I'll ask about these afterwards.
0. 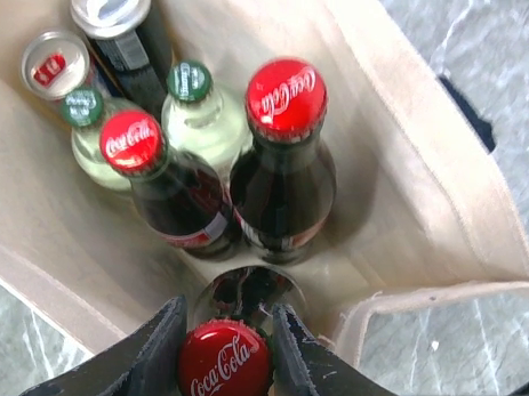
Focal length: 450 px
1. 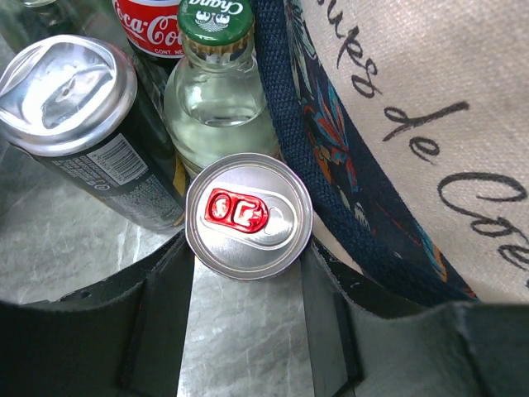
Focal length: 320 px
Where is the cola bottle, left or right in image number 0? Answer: Left.
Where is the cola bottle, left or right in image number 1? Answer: Left.
